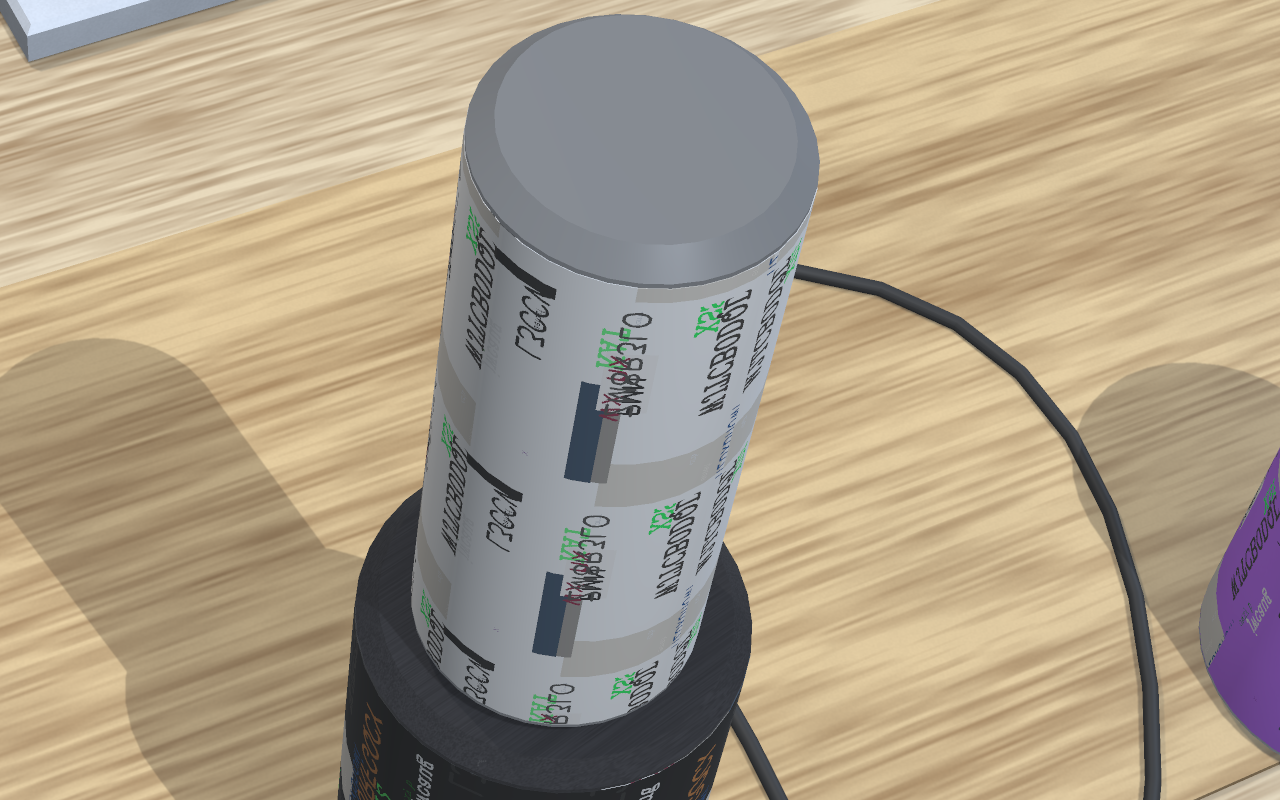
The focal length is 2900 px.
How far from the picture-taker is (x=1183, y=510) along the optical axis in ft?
2.45

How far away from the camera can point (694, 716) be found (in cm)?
52.4

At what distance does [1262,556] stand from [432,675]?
0.787ft

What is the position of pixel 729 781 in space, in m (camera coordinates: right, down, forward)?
(0.021, 0.090, 0.683)

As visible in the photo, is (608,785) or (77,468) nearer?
(608,785)

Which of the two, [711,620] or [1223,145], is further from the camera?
[1223,145]

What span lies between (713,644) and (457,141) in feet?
0.96

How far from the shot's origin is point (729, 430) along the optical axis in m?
0.46

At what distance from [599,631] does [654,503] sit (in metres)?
0.04

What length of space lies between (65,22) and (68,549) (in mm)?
164

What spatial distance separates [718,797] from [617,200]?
29.1 cm

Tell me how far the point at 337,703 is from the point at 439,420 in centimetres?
22.4

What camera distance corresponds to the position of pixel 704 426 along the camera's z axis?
1.470 feet

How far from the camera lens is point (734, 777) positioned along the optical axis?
2.242 ft

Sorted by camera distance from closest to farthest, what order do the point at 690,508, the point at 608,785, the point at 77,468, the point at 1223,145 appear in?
the point at 690,508, the point at 608,785, the point at 77,468, the point at 1223,145

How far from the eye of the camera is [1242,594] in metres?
0.69

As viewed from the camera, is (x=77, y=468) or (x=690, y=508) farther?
(x=77, y=468)

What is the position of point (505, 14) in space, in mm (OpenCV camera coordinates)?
(-38, -110, 824)

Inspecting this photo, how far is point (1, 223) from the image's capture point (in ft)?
2.48

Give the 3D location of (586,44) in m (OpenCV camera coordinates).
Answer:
(-0.008, -0.053, 0.434)

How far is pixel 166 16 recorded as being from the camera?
0.80 metres

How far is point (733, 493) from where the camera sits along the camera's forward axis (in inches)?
19.05

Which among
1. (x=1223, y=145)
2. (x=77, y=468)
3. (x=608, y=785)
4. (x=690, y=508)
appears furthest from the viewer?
(x=1223, y=145)
